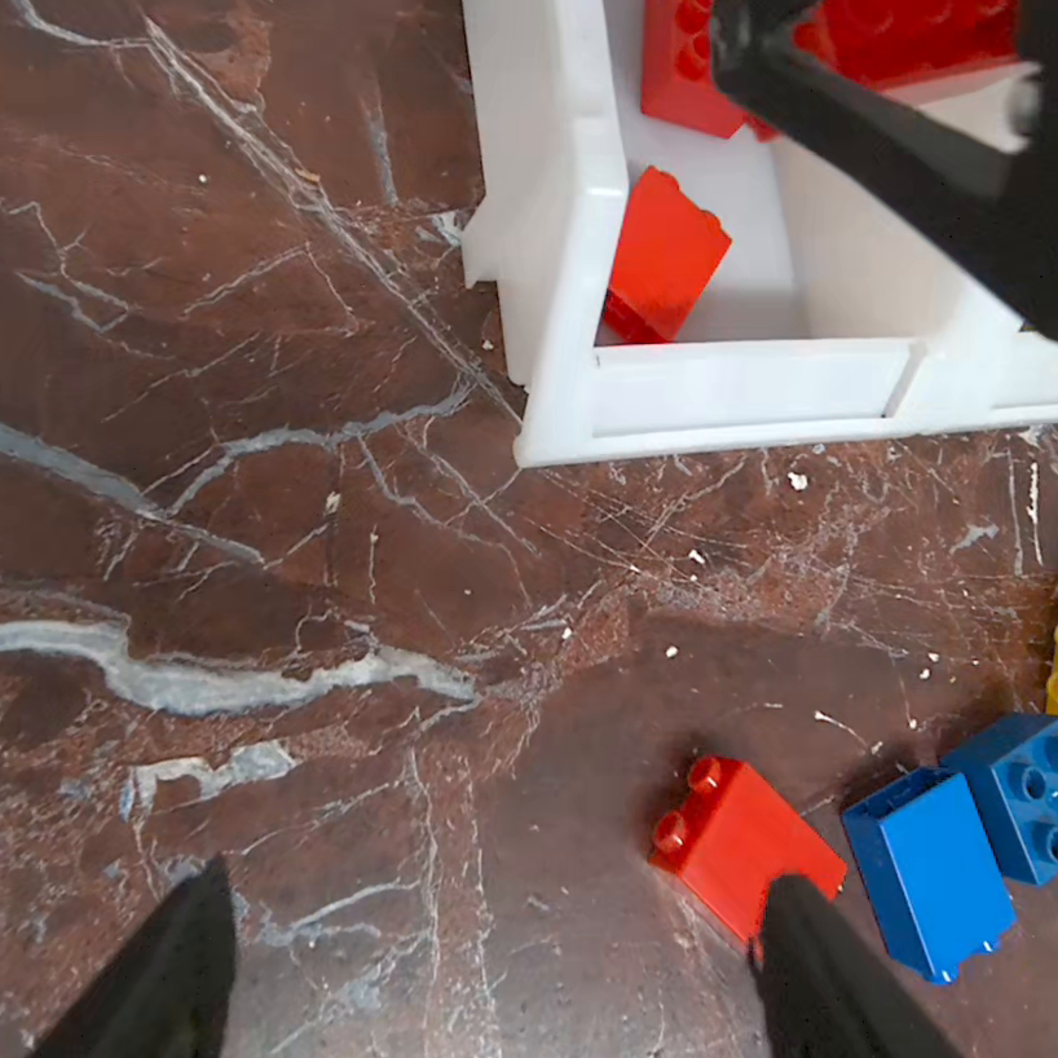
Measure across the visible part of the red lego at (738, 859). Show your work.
Real size ≈ 3.1 cm
Endpoints: (702, 901), (787, 804)
Apparent size = √((787 - 702)² + (901 - 804)²) = 129 px
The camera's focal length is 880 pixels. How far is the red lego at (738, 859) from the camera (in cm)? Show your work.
Depth = focal length · real size / apparent size = 880 · 3.1 / 129 = 21.1 cm
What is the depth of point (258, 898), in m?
0.19
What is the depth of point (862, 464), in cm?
27.0
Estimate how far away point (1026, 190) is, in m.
0.10
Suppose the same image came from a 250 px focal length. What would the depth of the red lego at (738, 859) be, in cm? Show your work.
Depth = focal length · real size / apparent size = 250 · 3.1 / 129 = 6.0 cm
